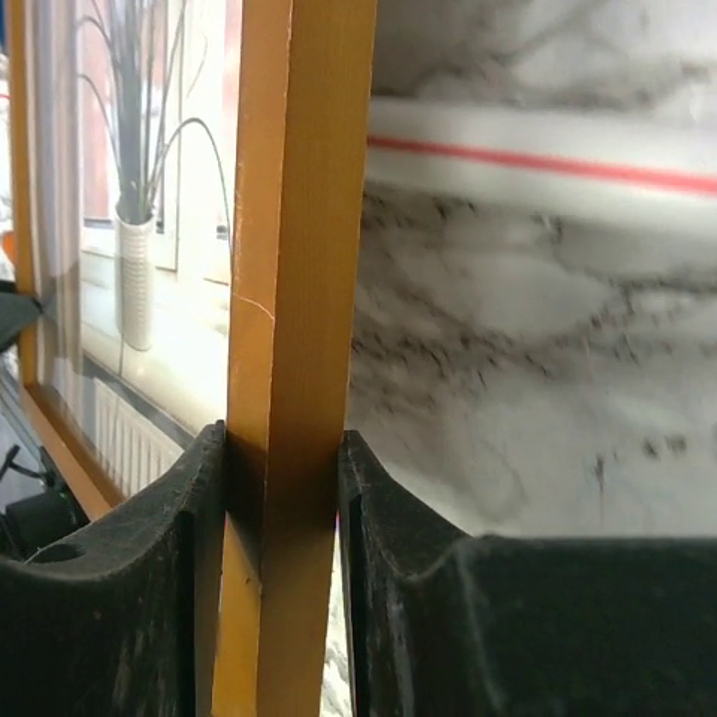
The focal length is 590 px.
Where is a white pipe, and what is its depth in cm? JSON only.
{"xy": [711, 185], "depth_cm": 11.4}
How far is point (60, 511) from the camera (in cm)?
57.6
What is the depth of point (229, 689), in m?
0.14
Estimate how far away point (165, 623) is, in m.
0.07
